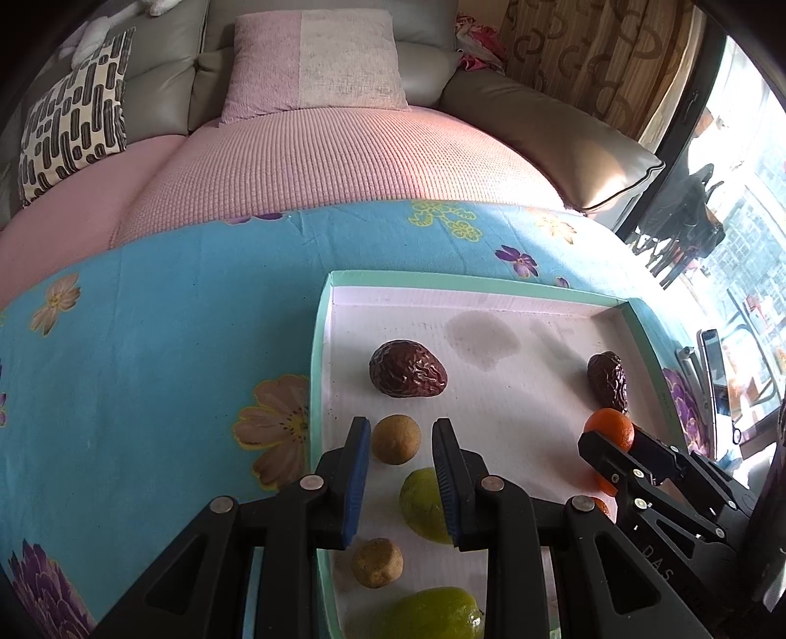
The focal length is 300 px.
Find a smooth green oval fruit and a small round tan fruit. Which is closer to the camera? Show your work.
Smooth green oval fruit: pixel (423, 504), depth: about 11.8 cm
Small round tan fruit: pixel (395, 439), depth: about 14.2 cm
Compare the depths: 11.8 < 14.2
Closer: smooth green oval fruit
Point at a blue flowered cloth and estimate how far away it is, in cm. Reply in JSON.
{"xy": [162, 319], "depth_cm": 17.6}
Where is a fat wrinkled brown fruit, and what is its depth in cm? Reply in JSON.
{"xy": [407, 368], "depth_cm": 15.7}
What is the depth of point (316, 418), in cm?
13.9
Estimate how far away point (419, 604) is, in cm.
9.8
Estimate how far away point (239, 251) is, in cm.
22.2
